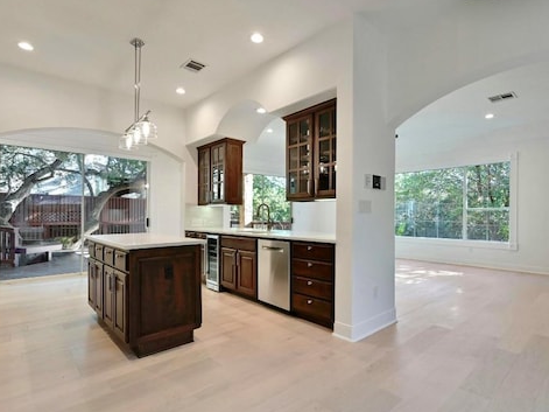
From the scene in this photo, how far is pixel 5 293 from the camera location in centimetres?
468

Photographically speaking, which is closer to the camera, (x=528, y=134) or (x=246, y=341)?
(x=246, y=341)

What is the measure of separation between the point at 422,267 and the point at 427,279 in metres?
1.27

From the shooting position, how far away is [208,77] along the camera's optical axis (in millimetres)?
4452

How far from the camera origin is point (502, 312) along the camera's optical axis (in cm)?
357

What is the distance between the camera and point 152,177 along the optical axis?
6.79 metres

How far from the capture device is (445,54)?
293 centimetres

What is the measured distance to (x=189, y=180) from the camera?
18.9 feet

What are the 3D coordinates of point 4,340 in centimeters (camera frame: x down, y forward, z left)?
(120, 295, 241)

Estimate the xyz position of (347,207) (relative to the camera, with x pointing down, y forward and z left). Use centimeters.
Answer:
(2, 296, -69)

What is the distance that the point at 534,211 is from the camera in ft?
19.2

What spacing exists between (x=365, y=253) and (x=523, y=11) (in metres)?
2.34

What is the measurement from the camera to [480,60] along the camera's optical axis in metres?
2.72

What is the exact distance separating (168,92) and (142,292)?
3.44 meters

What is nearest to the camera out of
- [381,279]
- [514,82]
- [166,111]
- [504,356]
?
[504,356]

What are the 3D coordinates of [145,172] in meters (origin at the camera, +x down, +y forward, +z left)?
(-0.69, 6.81, 2.67)

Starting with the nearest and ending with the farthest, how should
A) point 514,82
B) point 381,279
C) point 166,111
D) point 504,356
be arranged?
point 504,356 → point 381,279 → point 514,82 → point 166,111

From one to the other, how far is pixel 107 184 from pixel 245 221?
305 cm

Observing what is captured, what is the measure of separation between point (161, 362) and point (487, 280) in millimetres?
5250

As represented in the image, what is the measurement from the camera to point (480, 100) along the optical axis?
4872 mm

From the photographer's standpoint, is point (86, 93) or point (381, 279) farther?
point (86, 93)

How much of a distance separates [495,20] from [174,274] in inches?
136

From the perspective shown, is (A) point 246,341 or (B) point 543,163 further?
(B) point 543,163
